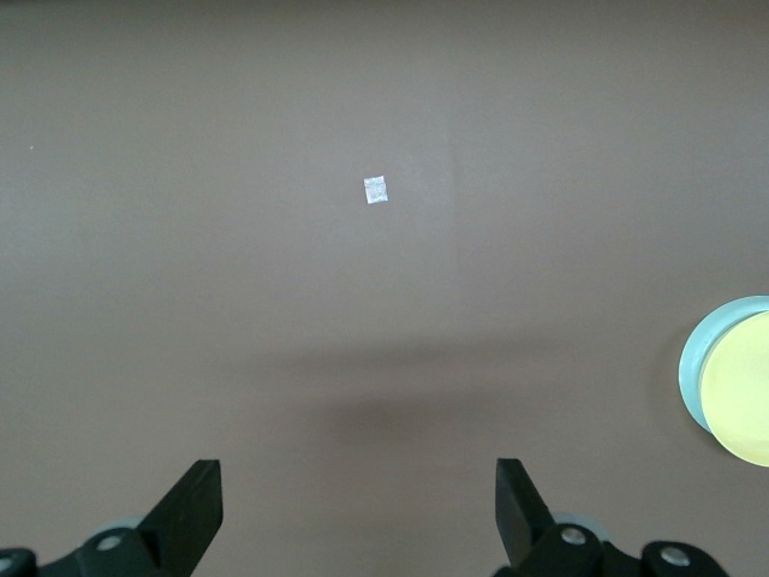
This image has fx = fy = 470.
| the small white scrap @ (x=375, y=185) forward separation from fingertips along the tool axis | 39.8 cm. |
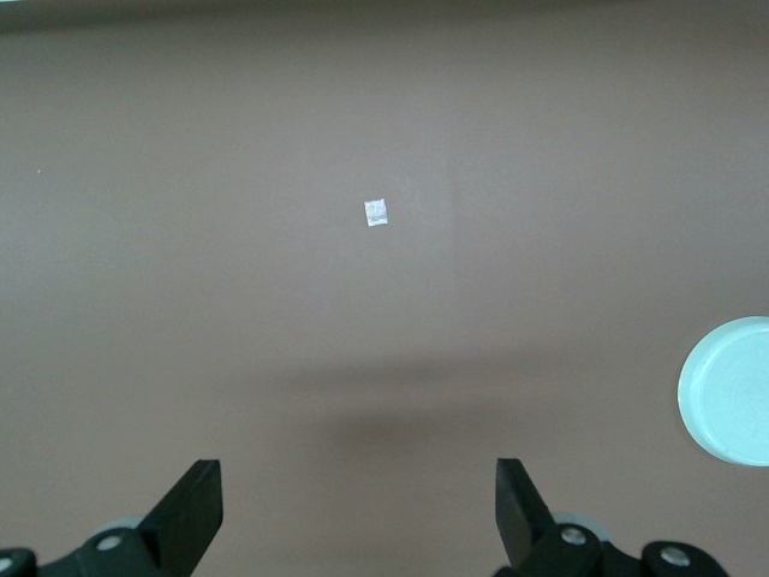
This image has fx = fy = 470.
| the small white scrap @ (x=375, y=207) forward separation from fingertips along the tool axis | 40.6 cm. |
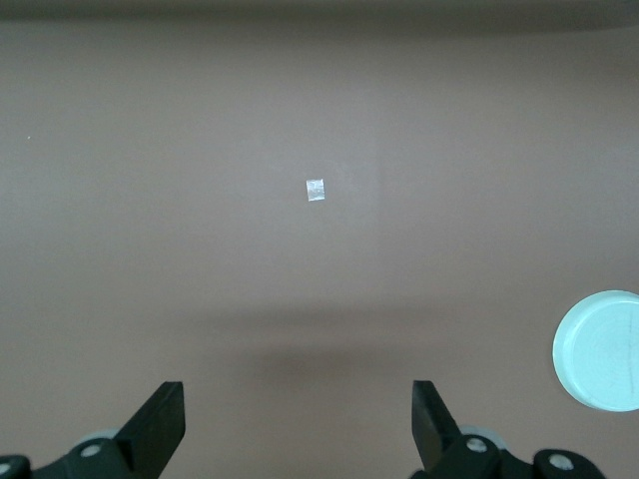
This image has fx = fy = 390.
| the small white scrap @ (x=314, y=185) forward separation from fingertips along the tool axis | 40.6 cm. |
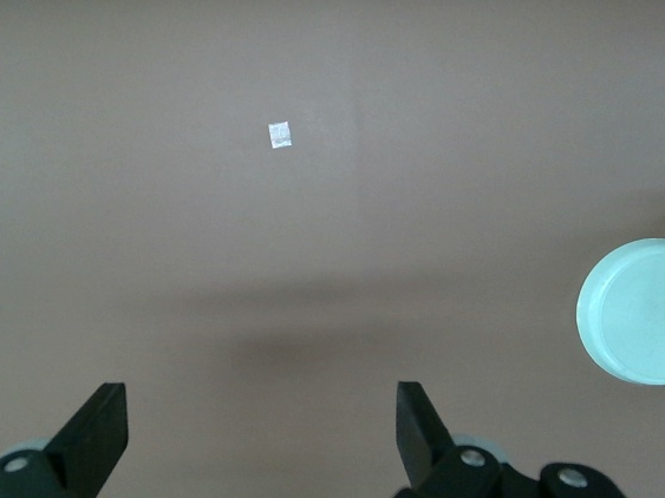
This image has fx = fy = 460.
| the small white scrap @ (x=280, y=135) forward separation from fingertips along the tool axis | 40.4 cm. |
